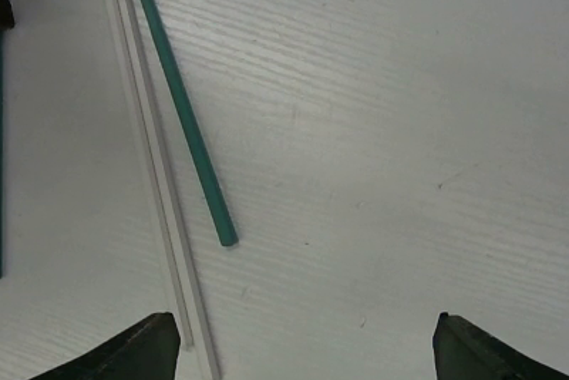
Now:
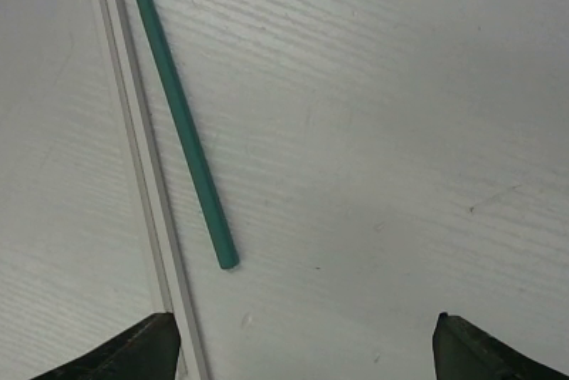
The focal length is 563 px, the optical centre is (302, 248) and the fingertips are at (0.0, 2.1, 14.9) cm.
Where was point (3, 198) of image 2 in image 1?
[34, 193]
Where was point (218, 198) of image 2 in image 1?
[218, 184]
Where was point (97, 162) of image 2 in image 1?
[115, 161]
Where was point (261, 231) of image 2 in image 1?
[256, 212]
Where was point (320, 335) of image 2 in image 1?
[311, 304]
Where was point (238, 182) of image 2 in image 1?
[235, 172]
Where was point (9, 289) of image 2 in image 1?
[37, 273]
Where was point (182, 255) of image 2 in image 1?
[188, 236]
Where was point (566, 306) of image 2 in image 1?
[530, 269]
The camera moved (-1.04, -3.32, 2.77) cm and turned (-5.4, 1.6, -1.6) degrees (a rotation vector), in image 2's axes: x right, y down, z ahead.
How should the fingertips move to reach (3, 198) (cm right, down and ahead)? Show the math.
Match in image 1: (34, 193)
Lens distortion: small
Corrected for the turn = (34, 193) rotated by (5.4, -1.6, 1.6) degrees = (13, 130)
Parallax in y = 130 - 198 = -68 px
Pixels from centre = 130 - 248 = -118 px
Depth = (focal length * move down - pixels from centre * move ahead) / parallax = (563 * (-3.32) - (-118) * 2.77) / (-68) = (-1869.16 - (-326.86)) / (-68) = -1542.3 / (-68) = 22.7 cm
Right of the camera = (x - centre x) * depth / focal length = (3 - 302) * 22.7 / 563 = -12.1 cm
Down from the camera = (y - centre y) * depth / focal length = (198 - 248) * 22.7 / 563 = -2.0 cm
From the fingertips = (right, down, depth) - fingertips = (-12.1, -2.0, 22.7) - (0.0, 2.1, 14.9) = (-12.1, -4.1, 7.8) cm
Between the fingers? no
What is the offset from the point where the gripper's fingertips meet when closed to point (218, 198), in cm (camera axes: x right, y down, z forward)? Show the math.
Match in image 1: (218, 184)
Lens distortion: small
Corrected for the turn = (218, 184) rotated by (5.4, -1.6, 1.6) degrees = (203, 126)
Parallax in y = 126 - 198 = -72 px
Pixels from centre = 126 - 248 = -122 px
Depth = (focal length * move down - pixels from centre * move ahead) / parallax = (563 * (-3.32) - (-122) * 2.77) / (-72) = (-1869.16 - (-337.94)) / (-72) = -1531.22 / (-72) = 21.3 cm
Right of the camera = (x - centre x) * depth / focal length = (218 - 302) * 21.3 / 563 = -3.2 cm
Down from the camera = (y - centre y) * depth / focal length = (198 - 248) * 21.3 / 563 = -1.9 cm
From the fingertips = (right, down, depth) - fingertips = (-3.2, -1.9, 21.3) - (0.0, 2.1, 14.9) = (-3.2, -4.0, 6.4) cm
Between the fingers? no
